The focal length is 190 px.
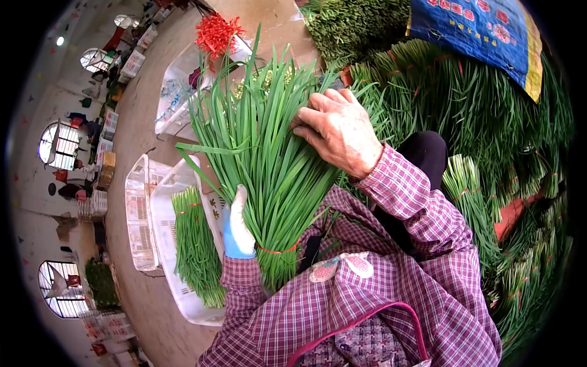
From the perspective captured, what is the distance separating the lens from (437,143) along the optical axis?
0.315 m

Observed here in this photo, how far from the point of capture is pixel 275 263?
0.349 m

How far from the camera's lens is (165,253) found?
0.705 meters

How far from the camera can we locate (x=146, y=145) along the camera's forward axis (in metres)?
1.500

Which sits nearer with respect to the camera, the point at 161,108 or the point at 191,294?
the point at 191,294

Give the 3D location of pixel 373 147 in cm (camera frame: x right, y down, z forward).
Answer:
(9.4, -3.8, 20.9)

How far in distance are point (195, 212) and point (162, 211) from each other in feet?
0.740

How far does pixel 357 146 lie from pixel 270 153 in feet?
0.447

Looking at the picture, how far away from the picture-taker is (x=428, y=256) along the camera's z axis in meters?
0.230

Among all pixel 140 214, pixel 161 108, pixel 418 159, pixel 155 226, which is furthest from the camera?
pixel 140 214

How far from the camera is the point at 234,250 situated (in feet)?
0.996

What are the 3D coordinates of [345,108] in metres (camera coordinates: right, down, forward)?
(0.060, -0.084, 0.207)

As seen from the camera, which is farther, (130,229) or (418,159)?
(130,229)

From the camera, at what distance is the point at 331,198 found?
0.529m

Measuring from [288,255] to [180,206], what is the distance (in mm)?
745

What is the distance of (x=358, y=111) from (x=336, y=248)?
336 millimetres

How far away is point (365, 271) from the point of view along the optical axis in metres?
0.255

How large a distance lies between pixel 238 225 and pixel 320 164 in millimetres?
171

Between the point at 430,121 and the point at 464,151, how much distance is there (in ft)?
0.571

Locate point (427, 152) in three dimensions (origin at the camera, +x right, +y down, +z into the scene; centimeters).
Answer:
(27.9, -5.6, 32.3)

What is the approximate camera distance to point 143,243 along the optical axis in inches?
36.60

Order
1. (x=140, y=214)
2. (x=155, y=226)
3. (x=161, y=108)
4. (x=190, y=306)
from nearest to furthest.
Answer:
(x=190, y=306)
(x=155, y=226)
(x=161, y=108)
(x=140, y=214)
